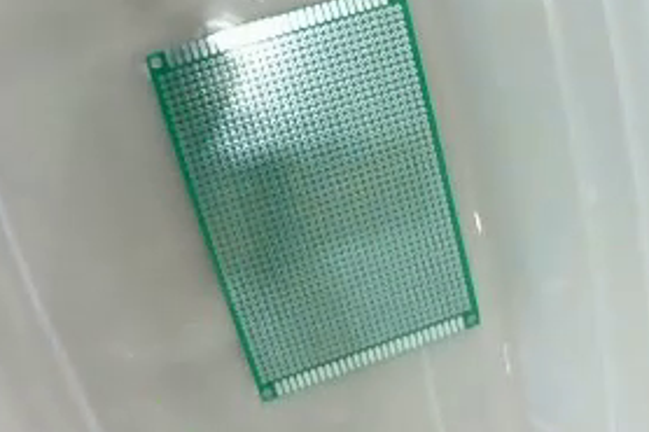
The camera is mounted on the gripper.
Prompt: Is the width of the green PCB near (297, 115) above 20 centimeters?
Response: No

Prompt: camera to the green PCB near (297, 115) distance pls
Answer in cm. Leave out the unit.
Response: 26.0

Prompt: Longest side of the green PCB near (297, 115) — how long (cm)? Leave out the unit.
Response: 12.1

